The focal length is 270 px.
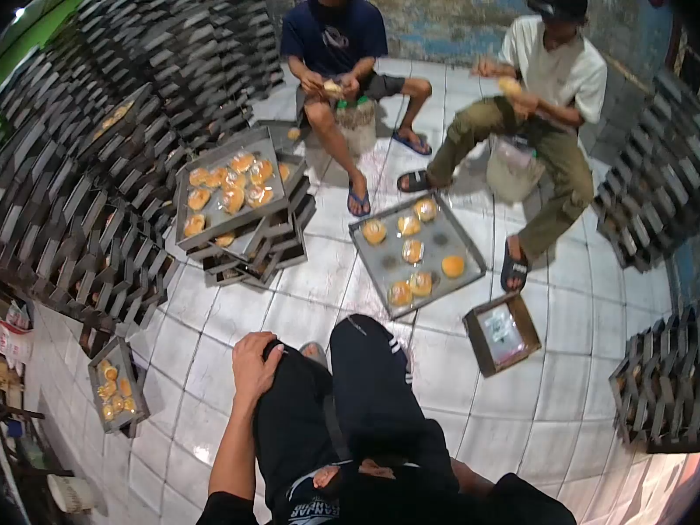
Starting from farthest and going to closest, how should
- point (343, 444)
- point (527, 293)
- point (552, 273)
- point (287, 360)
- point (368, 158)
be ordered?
point (368, 158) > point (552, 273) > point (527, 293) > point (287, 360) > point (343, 444)

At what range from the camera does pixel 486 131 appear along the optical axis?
0.814 metres

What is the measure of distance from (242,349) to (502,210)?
1.278m

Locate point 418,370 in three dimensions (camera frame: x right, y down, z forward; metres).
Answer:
(0.255, 0.398, 0.913)

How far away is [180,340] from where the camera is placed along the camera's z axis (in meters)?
1.089

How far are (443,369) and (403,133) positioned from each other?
1172 mm

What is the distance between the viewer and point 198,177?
0.988 m

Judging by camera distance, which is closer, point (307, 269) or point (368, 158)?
point (307, 269)

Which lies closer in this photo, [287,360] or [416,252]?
[287,360]

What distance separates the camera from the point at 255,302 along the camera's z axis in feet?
3.721

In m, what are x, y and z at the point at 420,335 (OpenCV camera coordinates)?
(0.268, 0.274, 0.968)

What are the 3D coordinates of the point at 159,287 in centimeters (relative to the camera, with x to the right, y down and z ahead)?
(-98.7, 12.7, 113.7)

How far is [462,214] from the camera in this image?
118.0cm

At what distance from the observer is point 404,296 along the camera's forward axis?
1027 millimetres

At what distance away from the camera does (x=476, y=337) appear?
34.54 inches

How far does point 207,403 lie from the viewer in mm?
947

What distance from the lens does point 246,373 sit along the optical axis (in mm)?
449

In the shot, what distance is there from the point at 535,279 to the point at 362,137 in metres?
1.081

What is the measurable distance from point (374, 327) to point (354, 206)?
0.749 meters

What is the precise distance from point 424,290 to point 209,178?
98.9 cm

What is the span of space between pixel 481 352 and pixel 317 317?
25.80 inches

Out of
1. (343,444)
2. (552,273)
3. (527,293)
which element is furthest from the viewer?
(552,273)

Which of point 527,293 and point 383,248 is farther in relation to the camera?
point 383,248
